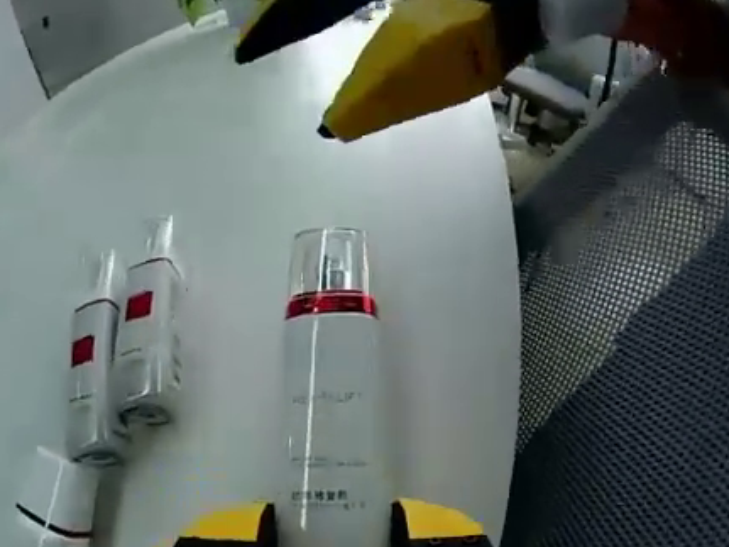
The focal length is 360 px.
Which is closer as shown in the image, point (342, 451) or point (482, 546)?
point (482, 546)

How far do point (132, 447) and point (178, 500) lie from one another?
3.6cm

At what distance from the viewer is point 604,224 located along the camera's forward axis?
17.0cm

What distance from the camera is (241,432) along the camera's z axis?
0.138 meters

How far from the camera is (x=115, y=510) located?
0.107 m

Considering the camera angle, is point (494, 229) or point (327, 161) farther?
point (327, 161)

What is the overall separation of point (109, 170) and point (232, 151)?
14.5 centimetres

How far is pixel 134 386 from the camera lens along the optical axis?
122mm

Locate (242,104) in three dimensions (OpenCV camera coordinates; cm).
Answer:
(-13.1, -20.0, 36.2)

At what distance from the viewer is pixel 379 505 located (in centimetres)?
9.3

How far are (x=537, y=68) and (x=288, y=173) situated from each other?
5.938 feet

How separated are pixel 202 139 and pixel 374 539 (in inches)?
13.67

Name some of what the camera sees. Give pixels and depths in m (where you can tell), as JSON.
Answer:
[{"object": "black band", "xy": [49, 525]}, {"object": "grey mesh chair", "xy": [663, 403]}, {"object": "white table", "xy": [274, 149], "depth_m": 0.284}, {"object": "tall white bottle", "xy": [330, 412], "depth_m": 0.111}]

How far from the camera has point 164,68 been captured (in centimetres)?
55.5

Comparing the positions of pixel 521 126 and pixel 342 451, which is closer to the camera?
pixel 342 451

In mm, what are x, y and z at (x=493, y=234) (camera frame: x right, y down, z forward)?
(83, -27, 222)

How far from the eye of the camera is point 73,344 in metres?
0.132

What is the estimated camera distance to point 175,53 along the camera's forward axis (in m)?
0.654
